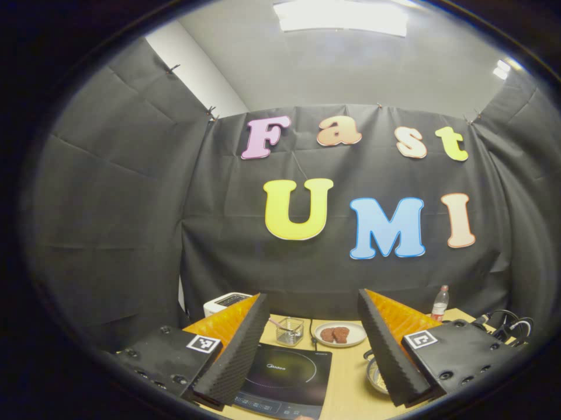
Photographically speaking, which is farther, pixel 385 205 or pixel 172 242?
pixel 172 242

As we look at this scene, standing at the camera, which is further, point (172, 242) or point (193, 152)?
point (193, 152)

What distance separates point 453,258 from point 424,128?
93.2 cm

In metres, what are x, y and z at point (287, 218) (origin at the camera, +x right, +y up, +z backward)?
(0.035, -0.047, -0.903)

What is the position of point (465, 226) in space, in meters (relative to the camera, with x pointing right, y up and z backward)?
(0.949, -0.092, -0.606)

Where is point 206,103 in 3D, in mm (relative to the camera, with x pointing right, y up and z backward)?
(-870, 1325, -1638)

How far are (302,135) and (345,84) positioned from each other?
64.55 inches

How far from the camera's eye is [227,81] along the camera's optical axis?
1.925 meters

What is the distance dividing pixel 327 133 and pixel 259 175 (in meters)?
0.480

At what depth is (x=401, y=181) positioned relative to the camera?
798 millimetres

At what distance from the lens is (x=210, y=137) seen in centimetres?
120.4

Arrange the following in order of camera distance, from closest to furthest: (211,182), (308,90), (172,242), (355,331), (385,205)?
1. (355,331)
2. (385,205)
3. (172,242)
4. (211,182)
5. (308,90)

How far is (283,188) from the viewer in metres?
0.951

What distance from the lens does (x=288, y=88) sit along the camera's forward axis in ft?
6.733

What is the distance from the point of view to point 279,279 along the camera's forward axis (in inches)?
33.37

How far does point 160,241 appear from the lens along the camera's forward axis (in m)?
0.837

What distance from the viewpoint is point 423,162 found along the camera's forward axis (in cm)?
78.3

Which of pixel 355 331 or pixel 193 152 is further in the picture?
pixel 193 152

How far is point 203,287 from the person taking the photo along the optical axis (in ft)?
3.074

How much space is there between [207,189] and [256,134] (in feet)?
1.664

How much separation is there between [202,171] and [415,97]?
8.645 ft

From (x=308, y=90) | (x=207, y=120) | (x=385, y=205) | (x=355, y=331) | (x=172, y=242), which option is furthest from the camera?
(x=308, y=90)

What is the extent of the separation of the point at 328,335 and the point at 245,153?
1.173 m
